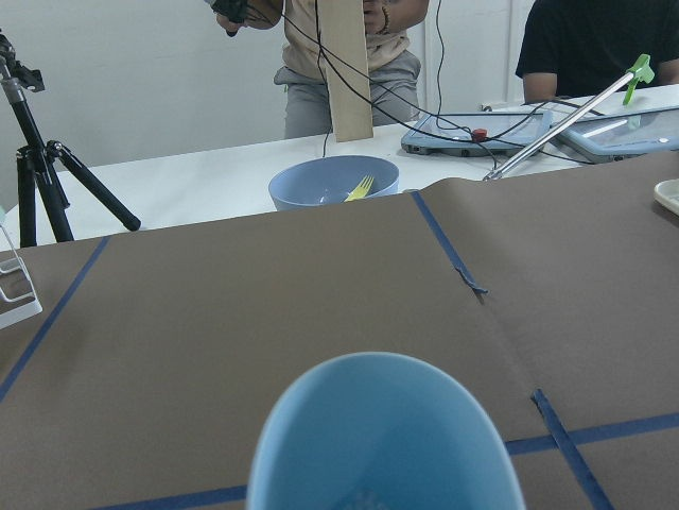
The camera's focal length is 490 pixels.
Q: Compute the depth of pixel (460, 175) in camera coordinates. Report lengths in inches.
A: 36.9 in
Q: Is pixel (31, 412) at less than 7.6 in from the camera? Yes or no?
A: No
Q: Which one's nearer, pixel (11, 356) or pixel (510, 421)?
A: Pixel (510, 421)
